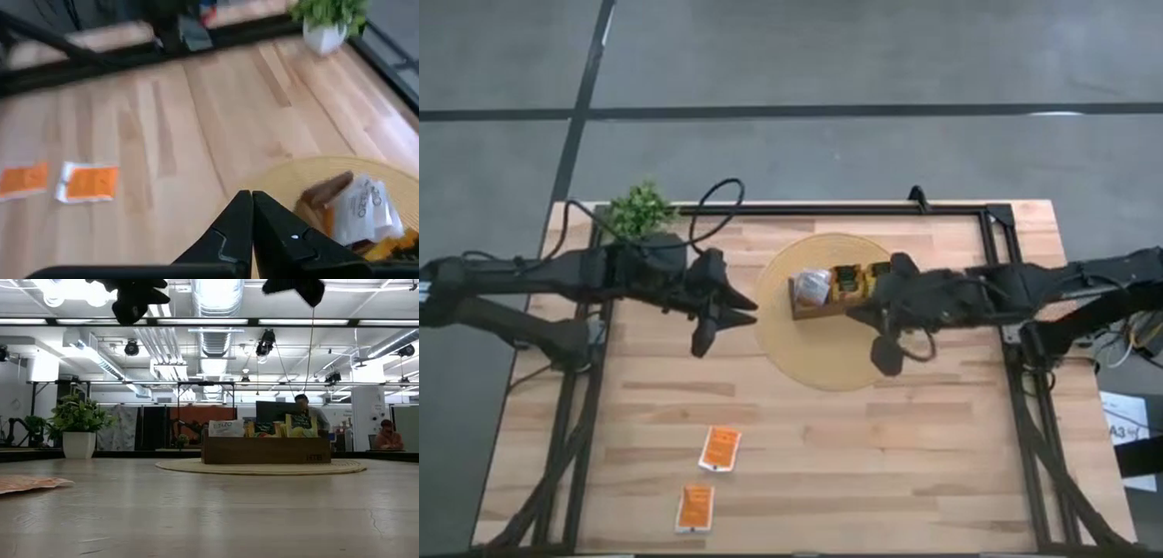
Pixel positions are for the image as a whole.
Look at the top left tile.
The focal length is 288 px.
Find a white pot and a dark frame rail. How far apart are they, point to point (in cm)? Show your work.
White pot: pixel (326, 34), depth ≈ 53.9 cm
Dark frame rail: pixel (80, 48), depth ≈ 54.2 cm
Offset in the image plane ≈ 46.7 cm
Depth offset = 54.2 − 53.9 = 0.3 cm
Distance = √(offset in the image plane² + depth offset²) = √(46.7² + 0.3²) = 46.7 cm
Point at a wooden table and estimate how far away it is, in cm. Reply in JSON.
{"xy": [213, 124], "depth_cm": 49.6}
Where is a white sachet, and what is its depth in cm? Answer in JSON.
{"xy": [368, 212], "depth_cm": 30.4}
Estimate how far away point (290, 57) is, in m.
0.59
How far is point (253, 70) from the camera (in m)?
0.57
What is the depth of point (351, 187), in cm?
32.4
